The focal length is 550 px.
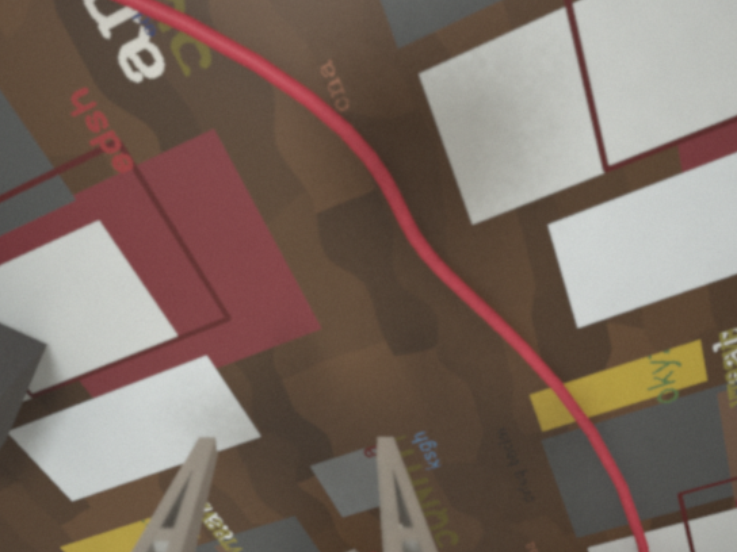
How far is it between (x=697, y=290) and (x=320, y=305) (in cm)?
13.1

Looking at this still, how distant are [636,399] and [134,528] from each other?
22.1 cm

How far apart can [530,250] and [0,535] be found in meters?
0.26

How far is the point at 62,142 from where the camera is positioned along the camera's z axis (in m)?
0.17

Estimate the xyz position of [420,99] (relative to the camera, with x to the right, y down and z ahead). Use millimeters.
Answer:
(15, -52, 165)

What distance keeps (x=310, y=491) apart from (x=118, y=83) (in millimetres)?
174

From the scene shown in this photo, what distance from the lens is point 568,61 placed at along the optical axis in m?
0.16

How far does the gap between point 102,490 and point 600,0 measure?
256 mm

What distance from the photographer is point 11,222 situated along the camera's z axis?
178 millimetres

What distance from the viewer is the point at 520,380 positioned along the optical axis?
211mm

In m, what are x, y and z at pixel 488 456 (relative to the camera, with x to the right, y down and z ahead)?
(0.049, 0.075, 0.228)

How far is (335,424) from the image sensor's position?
0.22 metres

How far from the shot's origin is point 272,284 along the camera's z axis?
0.19 meters

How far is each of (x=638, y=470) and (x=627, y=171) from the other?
0.13 m

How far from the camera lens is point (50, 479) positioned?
22.8cm

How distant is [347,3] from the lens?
0.15m

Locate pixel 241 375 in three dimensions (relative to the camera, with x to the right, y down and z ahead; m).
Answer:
(-0.048, 0.038, 0.207)

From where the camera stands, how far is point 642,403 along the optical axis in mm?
218
